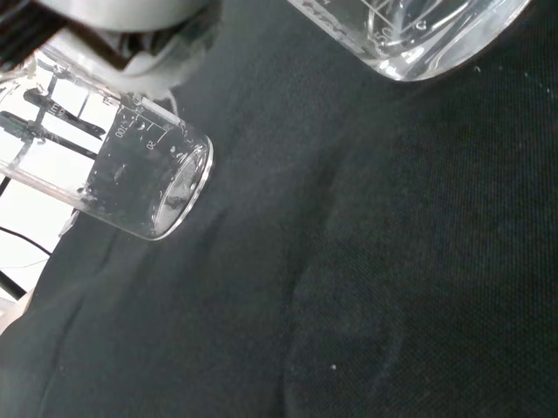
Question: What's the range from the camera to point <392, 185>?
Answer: 0.132 metres

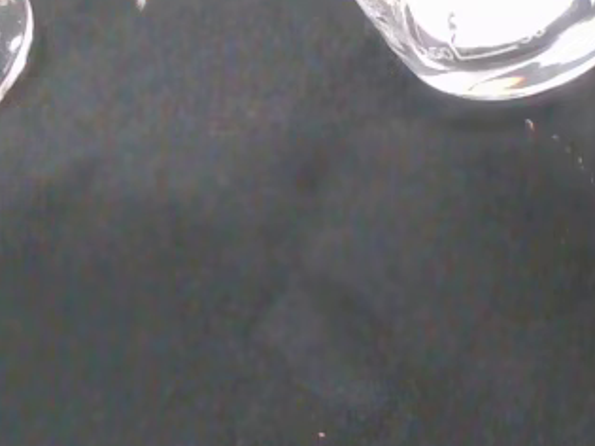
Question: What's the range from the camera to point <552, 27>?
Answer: 0.222 metres

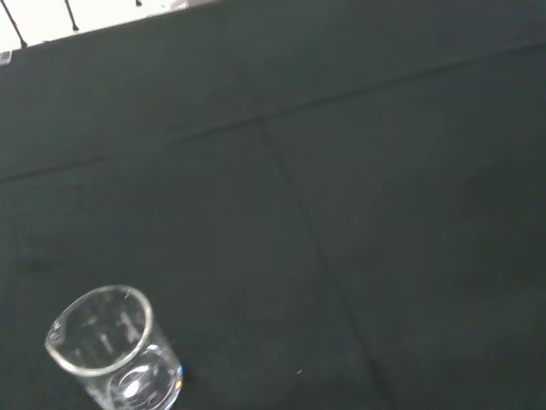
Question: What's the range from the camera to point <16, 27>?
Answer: 2.459 metres

